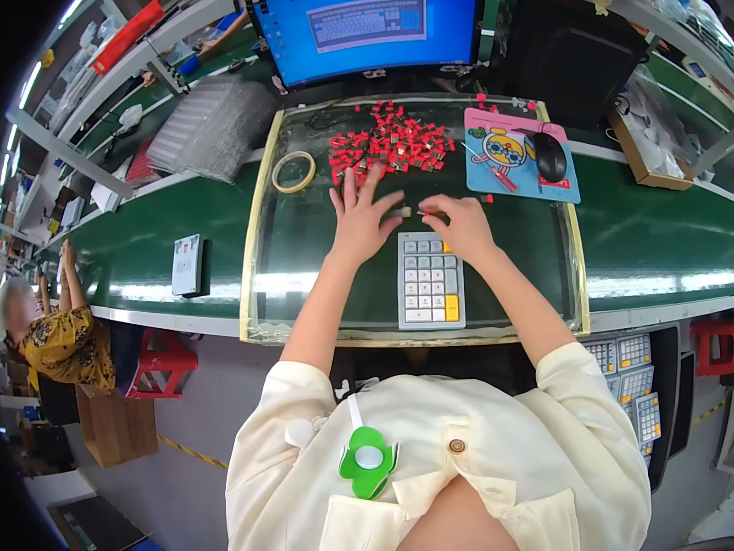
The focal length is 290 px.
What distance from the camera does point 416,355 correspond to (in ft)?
2.117

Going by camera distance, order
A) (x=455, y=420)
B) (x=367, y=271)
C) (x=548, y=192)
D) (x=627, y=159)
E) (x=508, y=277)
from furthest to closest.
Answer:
(x=367, y=271), (x=627, y=159), (x=548, y=192), (x=508, y=277), (x=455, y=420)

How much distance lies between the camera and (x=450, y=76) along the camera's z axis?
604 mm

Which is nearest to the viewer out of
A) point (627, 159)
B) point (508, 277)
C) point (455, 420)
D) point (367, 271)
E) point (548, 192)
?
point (455, 420)

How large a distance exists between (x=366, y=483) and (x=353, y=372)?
35.4cm

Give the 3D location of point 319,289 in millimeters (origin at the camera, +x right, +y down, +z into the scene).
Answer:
(-63, 18, 374)

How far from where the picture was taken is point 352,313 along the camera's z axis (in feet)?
3.041

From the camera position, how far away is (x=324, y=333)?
369 millimetres

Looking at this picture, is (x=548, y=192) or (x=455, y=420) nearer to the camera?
(x=455, y=420)

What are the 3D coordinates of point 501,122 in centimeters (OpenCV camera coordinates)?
(25.0, -30.2, 44.7)

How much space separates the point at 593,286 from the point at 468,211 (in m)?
0.370

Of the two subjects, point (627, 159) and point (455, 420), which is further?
point (627, 159)

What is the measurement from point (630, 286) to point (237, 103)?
1.025 m

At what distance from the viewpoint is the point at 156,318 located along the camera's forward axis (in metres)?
0.616

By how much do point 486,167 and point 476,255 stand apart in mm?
187

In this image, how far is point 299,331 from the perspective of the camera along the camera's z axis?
36.2 centimetres

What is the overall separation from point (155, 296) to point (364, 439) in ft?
2.427

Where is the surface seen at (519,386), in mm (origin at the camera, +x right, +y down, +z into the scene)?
(282, 212, 449)

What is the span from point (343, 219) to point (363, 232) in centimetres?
4.1

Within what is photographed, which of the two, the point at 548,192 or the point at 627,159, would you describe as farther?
the point at 627,159

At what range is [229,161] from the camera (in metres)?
0.620

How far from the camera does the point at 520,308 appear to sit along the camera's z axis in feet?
1.100

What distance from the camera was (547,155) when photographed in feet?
1.298
